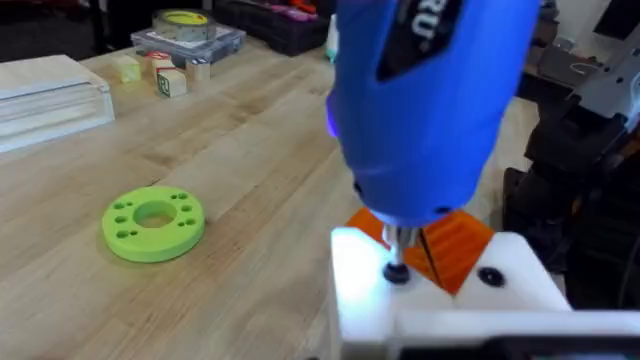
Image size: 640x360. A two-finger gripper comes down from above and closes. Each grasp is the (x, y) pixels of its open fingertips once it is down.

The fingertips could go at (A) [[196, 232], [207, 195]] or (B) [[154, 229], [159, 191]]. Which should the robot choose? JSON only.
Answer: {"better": "B", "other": "finger_hits_object"}

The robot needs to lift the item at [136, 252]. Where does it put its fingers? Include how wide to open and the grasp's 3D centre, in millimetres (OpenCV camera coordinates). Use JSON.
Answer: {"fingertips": [[96, 225], [153, 227]], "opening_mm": 49, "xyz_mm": [-181, 41, 344]}

